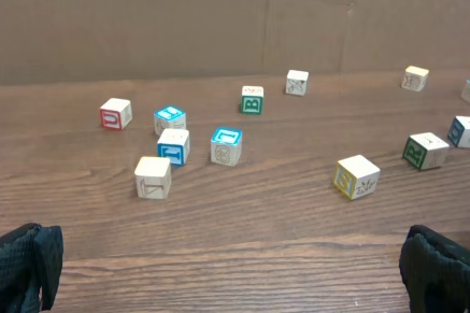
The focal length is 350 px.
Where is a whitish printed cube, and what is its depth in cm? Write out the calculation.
Pixel: (356, 176)
Edges: (338, 163), (373, 190)
Size in pixels = √((373 - 338)² + (190 - 163)²) = 44 px
Physical size ≈ 4.3 cm
Depth = focal length · physical size / size in pixels = 350 · 4.3 / 44 = 34.2 cm
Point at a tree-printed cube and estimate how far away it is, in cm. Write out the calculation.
Pixel: (253, 91)
Edges: (252, 86), (252, 113)
Size in pixels = 113 - 86 = 27 px
Physical size ≈ 3.9 cm
Depth = focal length · physical size / size in pixels = 350 · 3.9 / 27 = 50.6 cm
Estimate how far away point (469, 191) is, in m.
0.356
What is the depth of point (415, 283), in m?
0.088
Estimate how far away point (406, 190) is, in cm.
35.8
